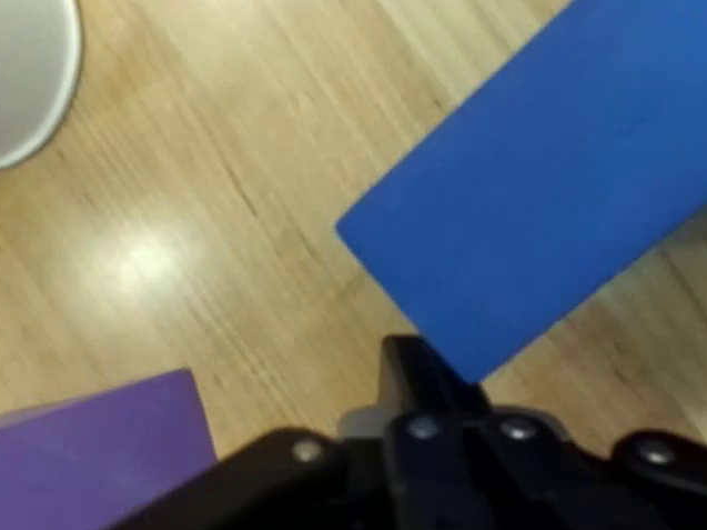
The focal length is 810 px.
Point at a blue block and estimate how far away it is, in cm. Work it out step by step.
Location: (693, 61)
Opposite edges: (517, 54), (675, 226)
Span in the image = √((675 − 517)² + (226 − 54)²) = 234 px
Real span ≈ 3.1 cm
Distance from the camera = focal length × real span ÷ span in the image = 810 × 3.1 ÷ 234 = 10.7 cm
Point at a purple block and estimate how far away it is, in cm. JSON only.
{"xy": [51, 467], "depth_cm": 22.6}
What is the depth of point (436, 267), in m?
0.12
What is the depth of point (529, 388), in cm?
20.8
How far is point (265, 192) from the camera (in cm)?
23.0
